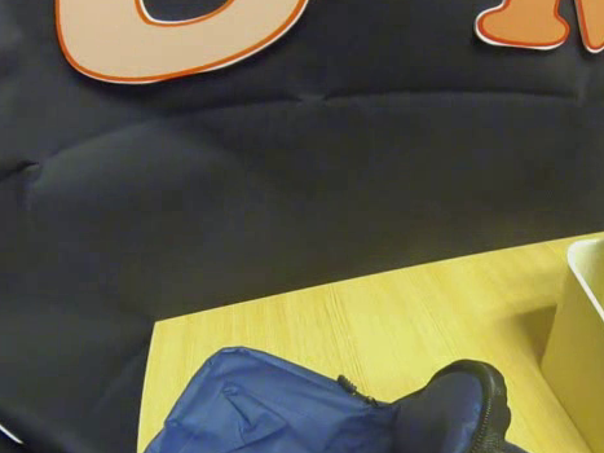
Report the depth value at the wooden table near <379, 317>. 56.1 centimeters.
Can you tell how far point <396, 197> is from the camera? 54.3 centimeters.
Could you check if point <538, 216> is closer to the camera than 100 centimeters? Yes.
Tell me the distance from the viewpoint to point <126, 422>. 63.2 centimeters.
